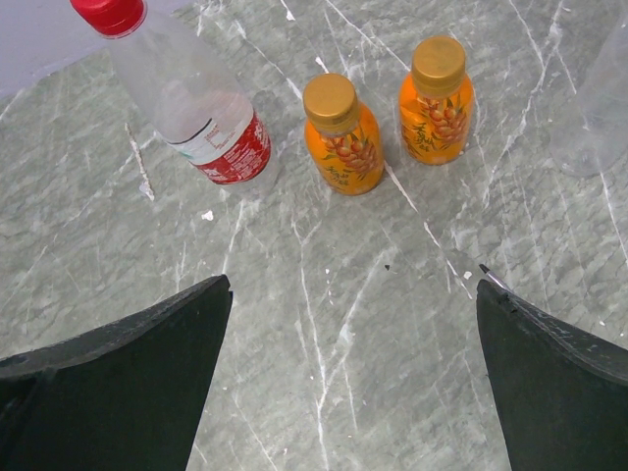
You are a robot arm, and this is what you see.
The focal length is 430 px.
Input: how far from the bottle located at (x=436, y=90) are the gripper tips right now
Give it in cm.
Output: approximately 22.0 centimeters
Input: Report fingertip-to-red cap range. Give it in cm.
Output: approximately 19.9 centimeters
